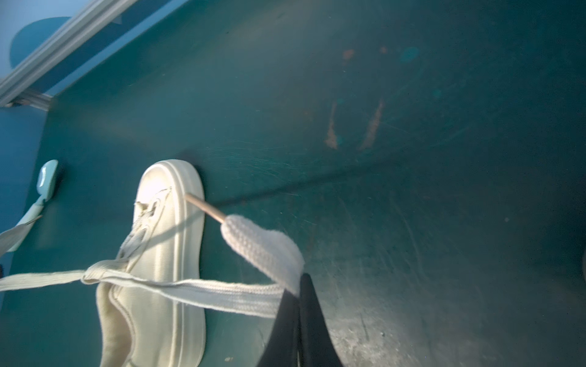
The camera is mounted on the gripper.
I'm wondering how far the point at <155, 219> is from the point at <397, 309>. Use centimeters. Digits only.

27

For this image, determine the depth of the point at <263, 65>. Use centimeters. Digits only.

31

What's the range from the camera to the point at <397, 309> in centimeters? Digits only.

18

